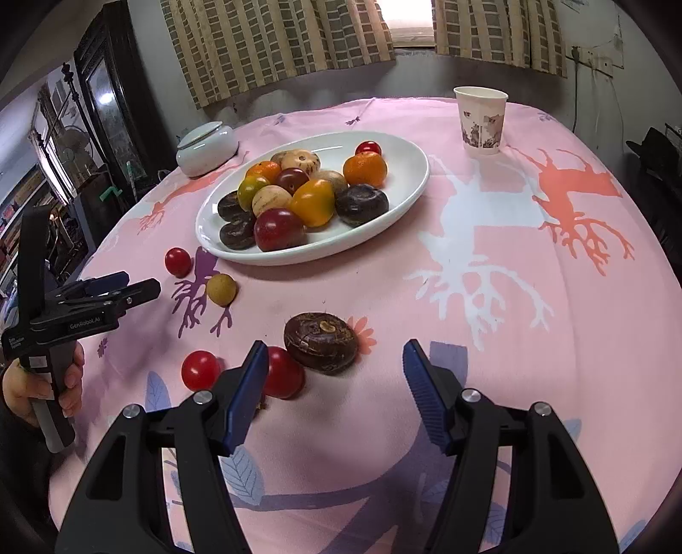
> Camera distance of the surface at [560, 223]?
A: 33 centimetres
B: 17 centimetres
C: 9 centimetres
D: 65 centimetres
B: 17 centimetres
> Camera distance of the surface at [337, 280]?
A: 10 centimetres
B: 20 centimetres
B: 20 centimetres
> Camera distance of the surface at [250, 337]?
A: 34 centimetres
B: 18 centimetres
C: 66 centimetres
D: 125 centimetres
B: 18 centimetres
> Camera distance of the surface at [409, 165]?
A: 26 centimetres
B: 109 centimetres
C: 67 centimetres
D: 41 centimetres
A: 26 centimetres
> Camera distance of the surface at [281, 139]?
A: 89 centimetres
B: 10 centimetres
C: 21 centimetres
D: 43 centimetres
D: 43 centimetres
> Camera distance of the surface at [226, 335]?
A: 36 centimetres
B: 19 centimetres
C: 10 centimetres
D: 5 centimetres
B: 19 centimetres
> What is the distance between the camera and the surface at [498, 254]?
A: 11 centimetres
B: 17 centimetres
B: 17 centimetres
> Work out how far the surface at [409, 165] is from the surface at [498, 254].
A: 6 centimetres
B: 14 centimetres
B: 14 centimetres
